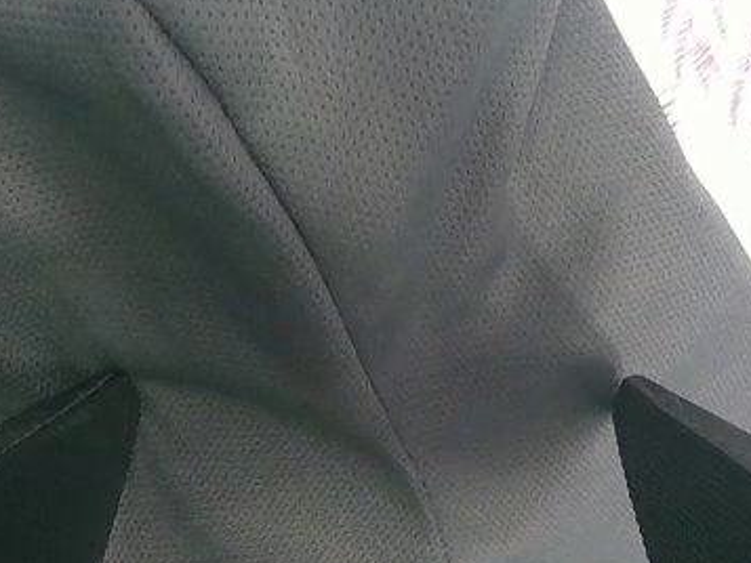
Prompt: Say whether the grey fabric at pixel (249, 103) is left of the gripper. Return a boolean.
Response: true

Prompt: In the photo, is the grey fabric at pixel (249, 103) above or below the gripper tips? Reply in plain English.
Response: The grey fabric at pixel (249, 103) appears above the gripper tips in the photo.

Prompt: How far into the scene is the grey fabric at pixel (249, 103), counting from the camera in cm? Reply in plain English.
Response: 11.8 cm or so.

